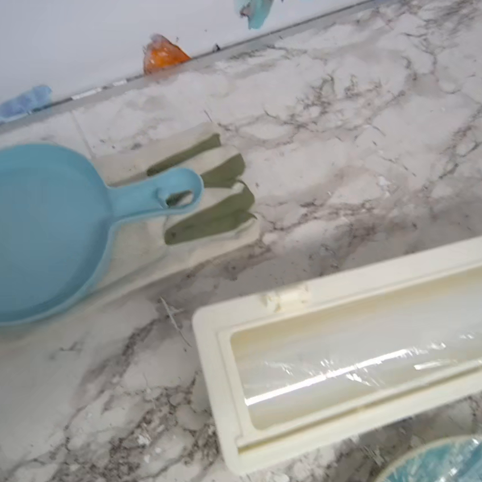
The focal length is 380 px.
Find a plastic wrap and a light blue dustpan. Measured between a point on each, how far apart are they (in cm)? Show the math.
Plastic wrap: pixel (364, 347), depth ≈ 23.9 cm
Light blue dustpan: pixel (38, 214), depth ≈ 32.7 cm
Offset in the image plane ≈ 26.5 cm
Depth offset = 32.7 − 23.9 = 8.8 cm
Straight-line distance = √(offset in the image plane² + depth offset²) = √(26.5² + 8.8²) = 27.9 cm
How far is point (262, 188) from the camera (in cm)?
37.4
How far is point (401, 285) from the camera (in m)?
0.259
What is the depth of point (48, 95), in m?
0.393
